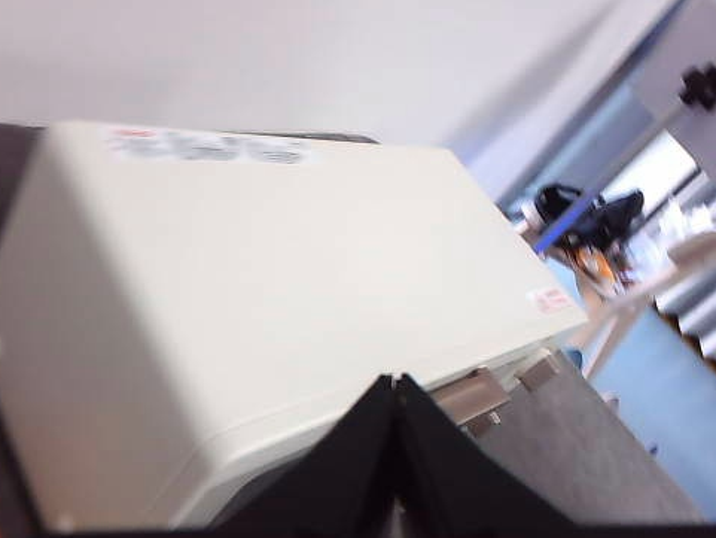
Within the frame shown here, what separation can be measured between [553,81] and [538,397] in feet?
2.212

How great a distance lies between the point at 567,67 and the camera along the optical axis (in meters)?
1.216

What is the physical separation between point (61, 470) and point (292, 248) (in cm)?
16.9

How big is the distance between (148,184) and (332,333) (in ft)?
0.416

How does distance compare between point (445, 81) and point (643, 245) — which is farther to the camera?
point (643, 245)

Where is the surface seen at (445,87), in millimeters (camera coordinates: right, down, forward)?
(136, -281, 1036)

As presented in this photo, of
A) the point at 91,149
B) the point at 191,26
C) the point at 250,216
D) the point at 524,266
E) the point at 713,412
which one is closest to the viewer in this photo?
the point at 91,149

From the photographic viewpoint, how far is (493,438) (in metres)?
0.690

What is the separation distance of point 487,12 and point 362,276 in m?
0.667

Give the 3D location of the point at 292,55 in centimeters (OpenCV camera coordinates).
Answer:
(-7.5, -24.5, 77.9)

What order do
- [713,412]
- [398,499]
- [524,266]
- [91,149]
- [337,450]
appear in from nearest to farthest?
[337,450], [398,499], [91,149], [524,266], [713,412]

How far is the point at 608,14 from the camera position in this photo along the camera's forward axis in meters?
1.147

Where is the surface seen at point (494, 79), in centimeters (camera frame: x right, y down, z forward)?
(22.7, -31.3, 110.6)

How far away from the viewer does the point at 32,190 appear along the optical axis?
0.372 meters

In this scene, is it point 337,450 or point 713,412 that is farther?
point 713,412

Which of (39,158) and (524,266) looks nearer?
(39,158)

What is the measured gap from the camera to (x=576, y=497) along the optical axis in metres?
0.699

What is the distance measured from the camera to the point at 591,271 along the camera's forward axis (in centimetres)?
168.5

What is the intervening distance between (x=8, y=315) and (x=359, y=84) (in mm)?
606

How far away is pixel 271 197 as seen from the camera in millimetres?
421

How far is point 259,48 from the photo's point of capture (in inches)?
29.02

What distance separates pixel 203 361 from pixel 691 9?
3.584 ft

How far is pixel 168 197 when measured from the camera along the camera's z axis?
370 mm
